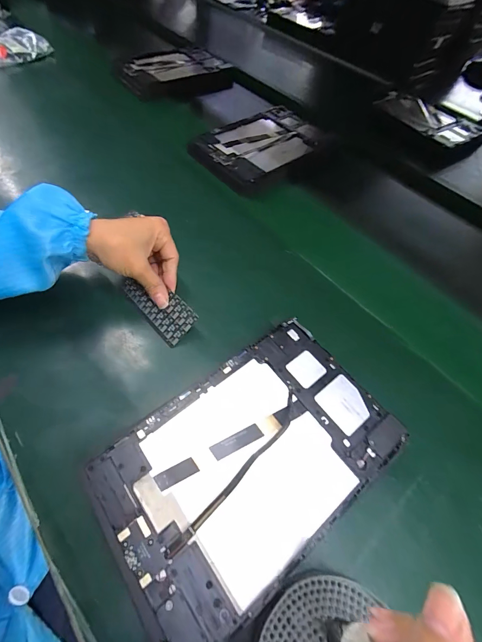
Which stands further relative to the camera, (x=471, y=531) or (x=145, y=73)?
(x=145, y=73)

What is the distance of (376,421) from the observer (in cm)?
31.3

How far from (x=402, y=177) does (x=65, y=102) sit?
852mm

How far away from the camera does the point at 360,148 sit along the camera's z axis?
605 millimetres

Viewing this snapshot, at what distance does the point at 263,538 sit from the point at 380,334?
25.3 centimetres

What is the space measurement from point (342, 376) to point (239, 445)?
12.3 cm

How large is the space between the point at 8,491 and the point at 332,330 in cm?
41.2

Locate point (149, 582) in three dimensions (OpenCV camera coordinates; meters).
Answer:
(-0.065, 0.179, 0.229)

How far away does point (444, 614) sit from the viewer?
6.13 inches

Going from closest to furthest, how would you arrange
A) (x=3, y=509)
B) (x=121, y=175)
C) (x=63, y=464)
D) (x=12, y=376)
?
1. (x=63, y=464)
2. (x=12, y=376)
3. (x=3, y=509)
4. (x=121, y=175)

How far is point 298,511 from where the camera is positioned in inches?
11.04

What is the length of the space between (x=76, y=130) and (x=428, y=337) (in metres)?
0.95

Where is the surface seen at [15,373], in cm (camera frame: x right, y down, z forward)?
(-22.7, 5.1, 30.1)

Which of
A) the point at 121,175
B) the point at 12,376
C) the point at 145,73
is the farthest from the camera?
the point at 121,175

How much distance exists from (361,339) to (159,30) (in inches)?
42.05

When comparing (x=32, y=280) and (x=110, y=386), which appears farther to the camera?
(x=110, y=386)

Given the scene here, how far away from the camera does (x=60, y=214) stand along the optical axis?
0.28m

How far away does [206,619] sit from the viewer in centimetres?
22.7

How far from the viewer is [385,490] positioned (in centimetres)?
31.1

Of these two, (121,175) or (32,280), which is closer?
(32,280)

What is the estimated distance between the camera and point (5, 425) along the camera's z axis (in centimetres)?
27.8

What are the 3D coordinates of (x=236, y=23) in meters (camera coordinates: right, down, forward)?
(-0.020, -1.082, 1.069)

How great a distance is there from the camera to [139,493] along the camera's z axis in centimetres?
25.3
